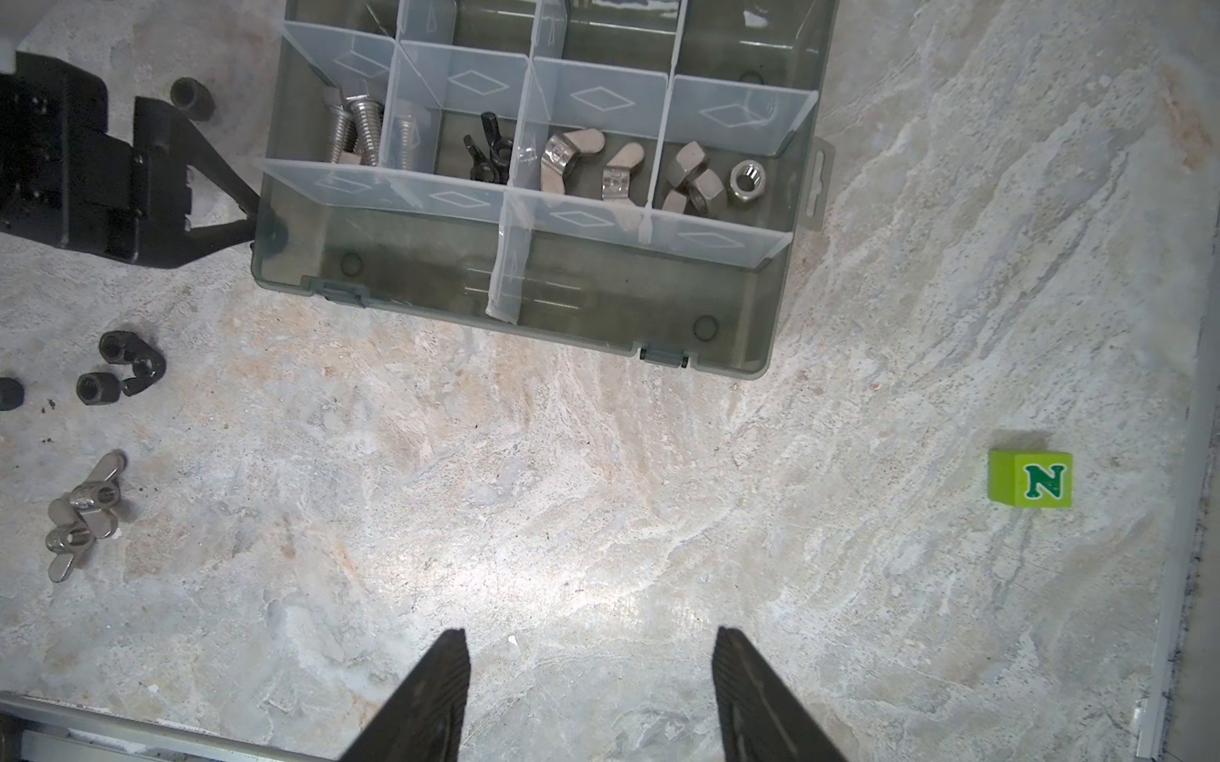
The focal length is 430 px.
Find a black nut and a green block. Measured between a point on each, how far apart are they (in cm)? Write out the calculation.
Black nut: at (99, 387), depth: about 30.3 cm
Green block: at (1027, 477), depth: about 23.9 cm
Gap across the image: about 59.5 cm
Depth gap = 30.3 - 23.9 = 6.4 cm
Distance = sqrt(gap across the image^2 + depth gap^2) = sqrt(59.5^2 + 6.4^2) = 59.8 cm
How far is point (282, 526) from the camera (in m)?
0.30
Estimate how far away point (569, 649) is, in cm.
28.6
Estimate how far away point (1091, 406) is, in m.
0.25
